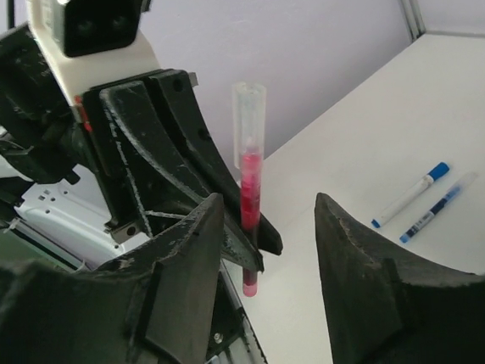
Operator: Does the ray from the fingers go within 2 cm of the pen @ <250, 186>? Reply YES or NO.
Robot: YES
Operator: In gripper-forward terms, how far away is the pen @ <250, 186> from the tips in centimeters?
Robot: about 0.8 cm
